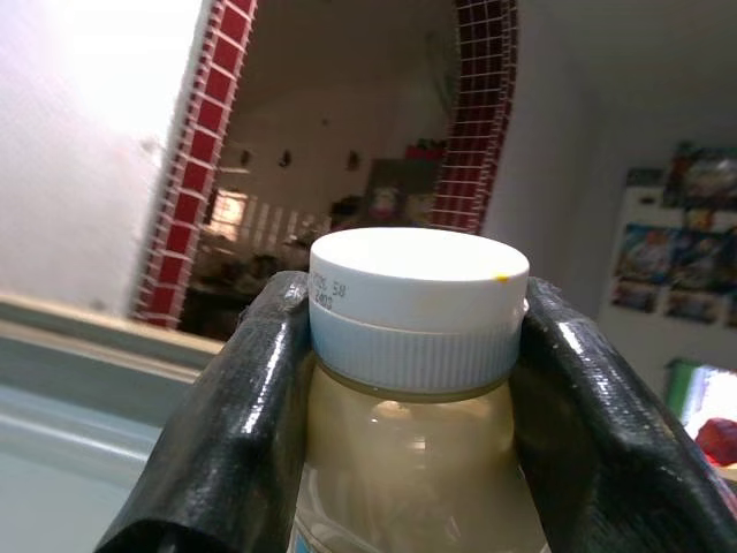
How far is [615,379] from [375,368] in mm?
33

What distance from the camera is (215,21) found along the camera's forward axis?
2.501 feet

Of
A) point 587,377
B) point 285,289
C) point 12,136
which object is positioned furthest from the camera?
point 12,136

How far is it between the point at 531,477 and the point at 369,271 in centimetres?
4.4

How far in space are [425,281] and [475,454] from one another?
0.029 metres

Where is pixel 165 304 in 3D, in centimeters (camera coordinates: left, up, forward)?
(33.3, -5.3, 75.4)

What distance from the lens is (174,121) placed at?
736mm

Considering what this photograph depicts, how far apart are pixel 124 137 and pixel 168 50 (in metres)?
0.155

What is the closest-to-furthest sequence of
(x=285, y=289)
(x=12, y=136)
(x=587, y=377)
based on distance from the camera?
(x=587, y=377) → (x=285, y=289) → (x=12, y=136)

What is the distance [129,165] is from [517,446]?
2.480ft

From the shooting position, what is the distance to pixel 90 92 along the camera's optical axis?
658mm

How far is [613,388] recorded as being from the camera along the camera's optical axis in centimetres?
6.1

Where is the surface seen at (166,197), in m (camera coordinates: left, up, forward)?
(0.325, 0.120, 0.740)

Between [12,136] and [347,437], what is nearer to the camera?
[347,437]

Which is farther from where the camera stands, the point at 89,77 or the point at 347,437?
the point at 89,77

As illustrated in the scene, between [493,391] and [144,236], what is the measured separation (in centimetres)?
75.4

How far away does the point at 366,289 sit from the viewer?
0.066 metres

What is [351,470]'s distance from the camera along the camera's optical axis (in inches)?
2.88

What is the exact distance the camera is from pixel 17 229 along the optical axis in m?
0.616

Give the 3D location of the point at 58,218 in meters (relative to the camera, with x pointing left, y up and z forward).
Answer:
(0.438, 0.076, 0.647)

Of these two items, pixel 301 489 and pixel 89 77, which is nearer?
pixel 301 489

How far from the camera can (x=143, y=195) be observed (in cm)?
71.5

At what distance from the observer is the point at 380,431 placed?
7.0 centimetres
